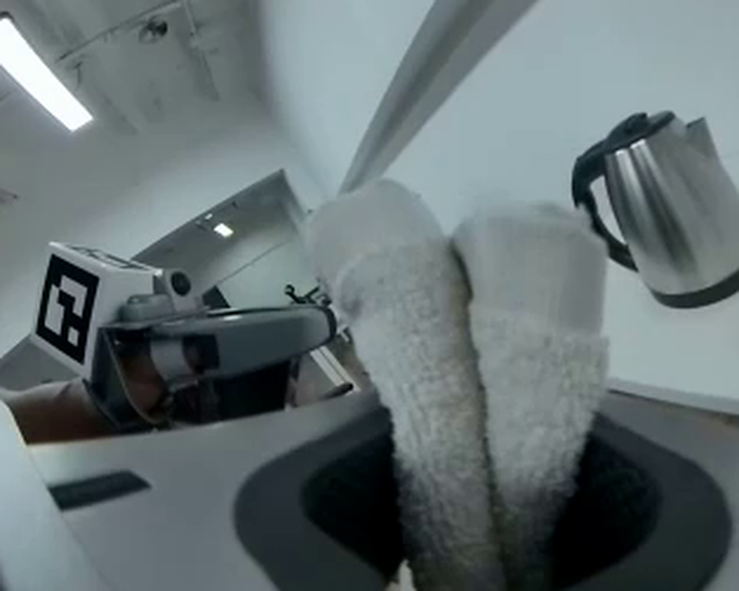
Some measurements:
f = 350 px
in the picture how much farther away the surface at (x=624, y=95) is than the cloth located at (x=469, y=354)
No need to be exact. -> 488 mm
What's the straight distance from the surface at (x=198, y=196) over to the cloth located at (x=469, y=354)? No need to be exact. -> 3974 mm
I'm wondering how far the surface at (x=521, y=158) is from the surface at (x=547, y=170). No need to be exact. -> 109 mm
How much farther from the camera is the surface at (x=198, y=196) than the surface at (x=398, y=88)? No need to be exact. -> 2275 mm
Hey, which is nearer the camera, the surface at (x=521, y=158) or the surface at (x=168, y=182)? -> The surface at (x=521, y=158)
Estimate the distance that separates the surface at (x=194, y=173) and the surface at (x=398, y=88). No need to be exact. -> 2948 mm
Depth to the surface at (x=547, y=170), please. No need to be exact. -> 962 mm
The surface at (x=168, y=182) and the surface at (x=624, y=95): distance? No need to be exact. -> 3952 mm
